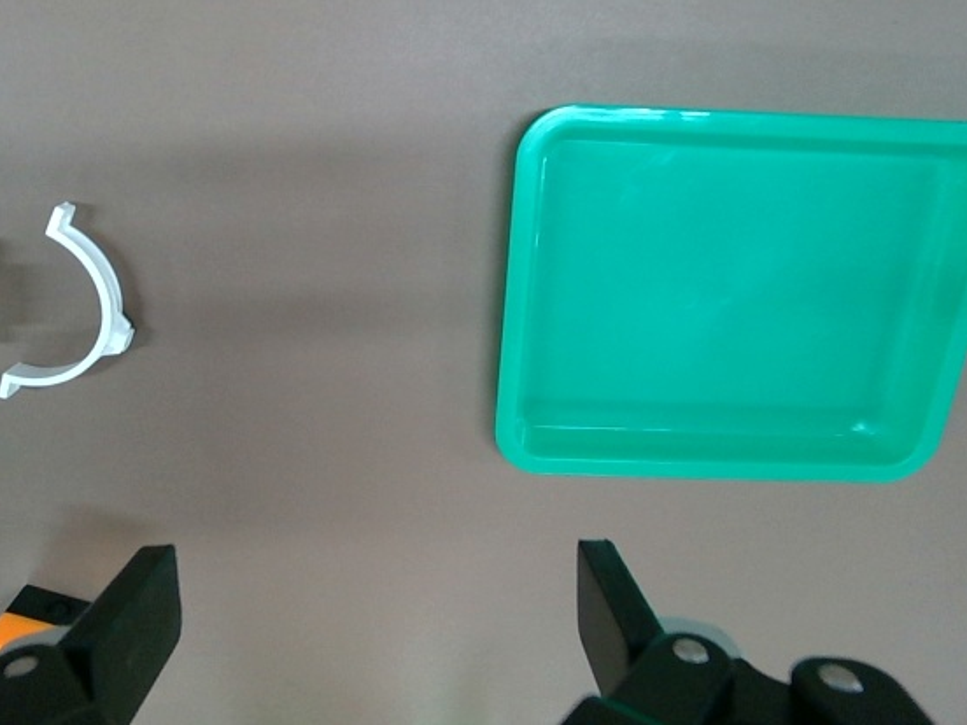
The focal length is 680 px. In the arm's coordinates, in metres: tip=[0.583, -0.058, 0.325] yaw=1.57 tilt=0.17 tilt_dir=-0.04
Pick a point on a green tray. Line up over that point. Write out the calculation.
Green tray: at (743, 291)
Going straight down, the gripper lands at: (405, 260)
Gap right in the image ≈ 0.244 m
Gap up in the image ≈ -0.027 m
Image right, in the arm's axes = (cos(yaw), sin(yaw)) = (cos(1.57), sin(1.57)) = (0.001, 1.000)
Image up, in the arm's axes = (-sin(yaw), cos(yaw)) = (-1.000, 0.001)
Move = gap right * image right + gap up * image up = 0.244 * (0.001, 1.000) + (-0.027) * (-1.000, 0.001) = (0.027, 0.244) m
New position = tip + move = (0.583, -0.058) + (0.027, 0.244) = (0.610, 0.186) m
Length of the move = sqrt(0.027^2 + 0.244^2) = 0.245 m
Lined up already (within 0.02 m)? 0.245 >= 0.02, so no
